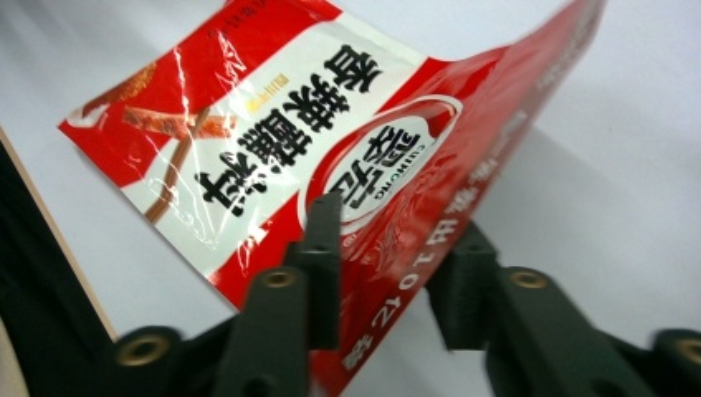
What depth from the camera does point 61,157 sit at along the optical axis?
181 millimetres

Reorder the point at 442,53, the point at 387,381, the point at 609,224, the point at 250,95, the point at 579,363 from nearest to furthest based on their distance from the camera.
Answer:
the point at 579,363 → the point at 387,381 → the point at 609,224 → the point at 250,95 → the point at 442,53

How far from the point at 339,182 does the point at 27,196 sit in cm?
15.5

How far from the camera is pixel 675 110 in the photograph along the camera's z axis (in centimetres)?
17.2

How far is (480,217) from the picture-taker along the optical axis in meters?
0.154

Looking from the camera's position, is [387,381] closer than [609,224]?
Yes

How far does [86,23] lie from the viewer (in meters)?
0.226

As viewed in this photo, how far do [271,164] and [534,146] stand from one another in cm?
12.2

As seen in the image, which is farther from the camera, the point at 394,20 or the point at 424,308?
the point at 394,20

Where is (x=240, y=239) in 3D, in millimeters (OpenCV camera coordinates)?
(-44, 17, 145)

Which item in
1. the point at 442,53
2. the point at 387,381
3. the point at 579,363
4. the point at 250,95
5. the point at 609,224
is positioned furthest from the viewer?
the point at 442,53

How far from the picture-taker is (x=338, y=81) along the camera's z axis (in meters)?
0.182

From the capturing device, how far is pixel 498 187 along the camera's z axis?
0.160 metres

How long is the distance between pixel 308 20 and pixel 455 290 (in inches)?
6.80

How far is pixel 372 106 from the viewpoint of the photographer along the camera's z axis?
178mm

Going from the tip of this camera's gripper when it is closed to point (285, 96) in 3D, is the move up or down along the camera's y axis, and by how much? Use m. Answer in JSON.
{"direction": "up", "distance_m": 0.056}

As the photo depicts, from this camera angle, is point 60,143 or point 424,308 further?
point 60,143

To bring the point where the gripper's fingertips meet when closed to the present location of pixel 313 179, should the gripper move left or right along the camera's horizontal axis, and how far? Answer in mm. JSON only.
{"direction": "left", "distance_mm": 25}

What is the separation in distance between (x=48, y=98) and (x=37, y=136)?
1.02 inches

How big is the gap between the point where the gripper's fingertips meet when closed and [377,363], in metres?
0.057

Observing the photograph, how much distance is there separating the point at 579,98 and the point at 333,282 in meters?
0.171

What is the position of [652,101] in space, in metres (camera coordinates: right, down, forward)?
(0.149, -0.047, 0.175)

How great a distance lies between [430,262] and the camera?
0.252 feet

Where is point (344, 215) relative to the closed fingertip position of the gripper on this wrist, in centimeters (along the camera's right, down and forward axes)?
(-1.1, 0.1, 3.3)

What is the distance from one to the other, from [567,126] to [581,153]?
15 millimetres

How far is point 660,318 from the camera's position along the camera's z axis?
0.132 meters

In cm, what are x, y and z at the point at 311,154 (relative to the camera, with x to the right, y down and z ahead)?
(-1.7, -2.0, 16.3)
